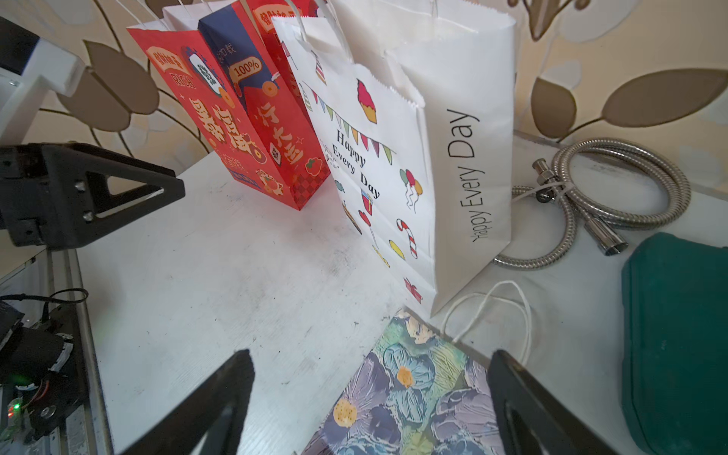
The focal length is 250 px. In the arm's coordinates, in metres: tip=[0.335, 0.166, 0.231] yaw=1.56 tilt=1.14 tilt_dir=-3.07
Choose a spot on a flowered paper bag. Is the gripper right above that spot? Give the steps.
Flowered paper bag: pixel (413, 405)
Spot straight below the gripper: (410, 413)
Error right in the image ≈ 0.004 m
Error up in the image ≈ 0.006 m
Image right, in the arm's axes = (cos(yaw), sin(yaw)) = (cos(1.56), sin(1.56)) = (0.011, 1.000)
Image up, in the arm's axes = (-sin(yaw), cos(yaw)) = (-1.000, 0.011)
Move = error right × image right + error up × image up = 0.004 × (0.011, 1.000) + 0.006 × (-1.000, 0.011) = (-0.006, 0.004) m
Target = tip + move = (0.335, 0.166) + (-0.006, 0.004) = (0.329, 0.170) m
Distance to move = √((-0.006)² + 0.004²) = 0.007 m
Lined up (within 0.02 m)? 0.007 < 0.02, so yes
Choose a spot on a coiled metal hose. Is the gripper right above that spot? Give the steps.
Coiled metal hose: pixel (603, 217)
Spot straight below the gripper: (410, 413)
Error right in the image ≈ 0.261 m
Error up in the image ≈ 0.189 m
Image right, in the arm's axes = (cos(yaw), sin(yaw)) = (cos(1.56), sin(1.56)) = (0.011, 1.000)
Image up, in the arm's axes = (-sin(yaw), cos(yaw)) = (-1.000, 0.011)
Move = error right × image right + error up × image up = 0.261 × (0.011, 1.000) + 0.189 × (-1.000, 0.011) = (-0.186, 0.263) m
Target = tip + move = (0.335, 0.166) + (-0.186, 0.263) = (0.149, 0.429) m
Distance to move = √((-0.186)² + 0.263²) = 0.322 m
Lined up (within 0.02 m)? 0.322 ≥ 0.02, so no
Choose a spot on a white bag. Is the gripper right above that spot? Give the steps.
White bag: pixel (410, 114)
Spot straight below the gripper: (410, 413)
Error right in the image ≈ 0.026 m
Error up in the image ≈ 0.104 m
Image right, in the arm's axes = (cos(yaw), sin(yaw)) = (cos(1.56), sin(1.56)) = (0.011, 1.000)
Image up, in the arm's axes = (-sin(yaw), cos(yaw)) = (-1.000, 0.011)
Move = error right × image right + error up × image up = 0.026 × (0.011, 1.000) + 0.104 × (-1.000, 0.011) = (-0.104, 0.027) m
Target = tip + move = (0.335, 0.166) + (-0.104, 0.027) = (0.231, 0.193) m
Distance to move = √((-0.104)² + 0.027²) = 0.107 m
Lined up (within 0.02 m)? 0.107 ≥ 0.02, so no
